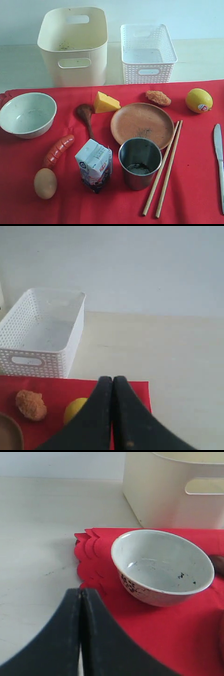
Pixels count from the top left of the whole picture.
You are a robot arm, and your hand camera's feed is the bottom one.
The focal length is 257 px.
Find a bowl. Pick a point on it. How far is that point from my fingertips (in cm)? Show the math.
Where the fingertips would meet: pixel (84, 607), depth: about 12.0 cm
Bowl: pixel (161, 566), depth: about 37.2 cm
Forward = object depth - fingertip depth = 37.2 - 12.0 = 25.2 cm
Right of the fingertips: about 11.5 cm
Down from the fingertips: about 0.9 cm
Straight-line distance = sqrt(forward^2 + right^2 + down^2) = sqrt(25.2^2 + 11.5^2 + 0.9^2) = 27.7 cm
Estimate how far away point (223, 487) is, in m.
0.48
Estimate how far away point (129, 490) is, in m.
0.53
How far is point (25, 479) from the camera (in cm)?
65.4
